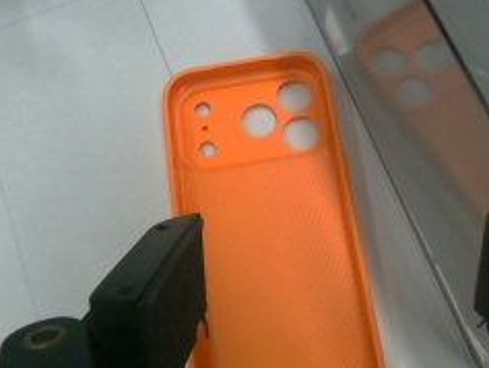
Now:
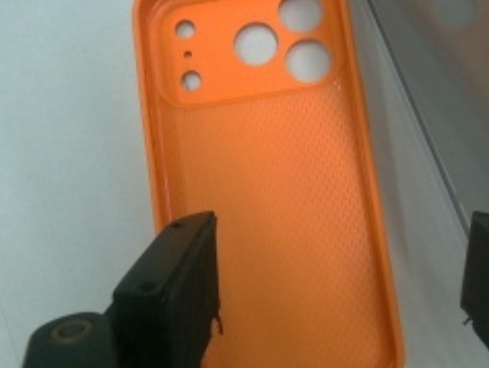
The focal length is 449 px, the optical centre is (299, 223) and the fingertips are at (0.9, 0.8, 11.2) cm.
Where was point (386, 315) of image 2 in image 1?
[368, 336]
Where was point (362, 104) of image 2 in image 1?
[344, 166]
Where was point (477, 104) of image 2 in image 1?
[436, 166]
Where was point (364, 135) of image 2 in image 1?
[346, 190]
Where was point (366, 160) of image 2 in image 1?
[348, 210]
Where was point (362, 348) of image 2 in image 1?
[348, 363]
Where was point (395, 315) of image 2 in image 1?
[375, 334]
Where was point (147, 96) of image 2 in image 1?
[172, 160]
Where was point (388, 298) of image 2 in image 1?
[369, 320]
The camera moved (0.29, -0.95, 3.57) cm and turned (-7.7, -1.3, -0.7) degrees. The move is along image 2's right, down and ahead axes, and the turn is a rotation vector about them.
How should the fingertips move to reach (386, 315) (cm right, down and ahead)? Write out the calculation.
Match in image 1: (368, 336)
Lens distortion: small
Without the rotation = (368, 336) rotated by (7.7, 1.3, 0.7) degrees = (376, 275)
Parallax in y = 275 - 315 = -40 px
Pixels from centre = 275 - 223 = 52 px
Depth = (focal length * move down - pixels from centre * move ahead) / parallax = (449 * (-0.95) - 52 * 3.57) / (-40) = (-426.55 - 185.64) / (-40) = -612.19 / (-40) = 15.3 cm
Right of the camera = (x - centre x) * depth / focal length = (386 - 299) * 15.3 / 449 = 3.0 cm
Down from the camera = (y - centre y) * depth / focal length = (315 - 223) * 15.3 / 449 = 3.1 cm
From the fingertips = (right, down, depth) - fingertips = (3.0, 3.1, 15.3) - (0.9, 0.8, 11.2) = (2.1, 2.3, 4.1) cm
Between the fingers? no
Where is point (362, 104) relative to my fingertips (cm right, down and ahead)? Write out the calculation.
Match in image 1: (344, 166)
Lens distortion: small
Without the rotation = (344, 166) rotated by (7.7, 1.3, 0.7) degrees = (357, 104)
Parallax in x = 357 - 362 = -5 px, too small to triangulate
Depth by eye ~ 15.2 cm
Right of the camera = (x - centre x) * depth / focal length = (362 - 299) * 15.2 / 449 = 2.1 cm
Down from the camera = (y - centre y) * depth / focal length = (104 - 223) * 15.2 / 449 = -4.0 cm
From the fingertips = (right, down, depth) - fingertips = (2.1, -4.0, 15.2) - (0.9, 0.8, 11.2) = (1.2, -4.8, 4.0) cm
Between the fingers? no
